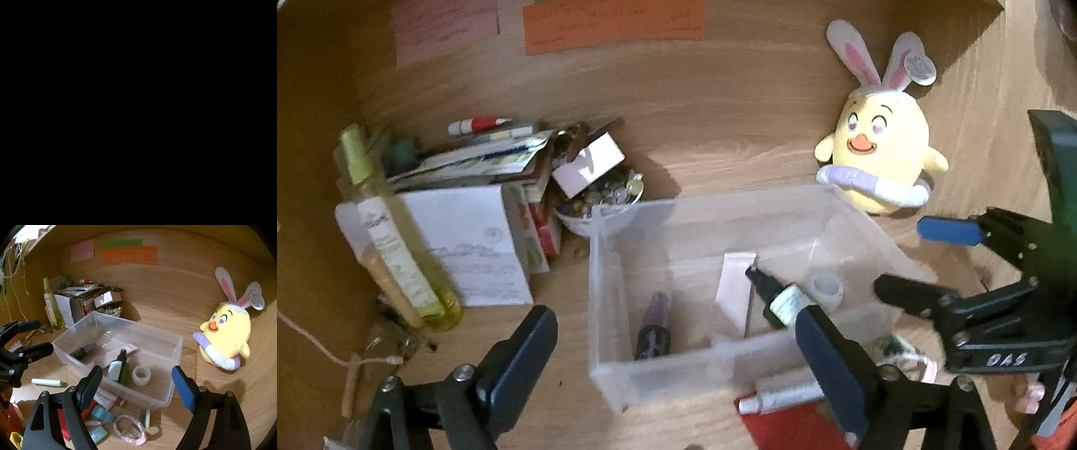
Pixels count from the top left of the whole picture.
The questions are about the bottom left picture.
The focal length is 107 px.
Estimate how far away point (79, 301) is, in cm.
30.5
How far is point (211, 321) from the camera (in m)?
0.232
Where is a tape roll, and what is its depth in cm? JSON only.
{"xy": [141, 375], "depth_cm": 21.7}
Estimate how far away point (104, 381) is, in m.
0.144
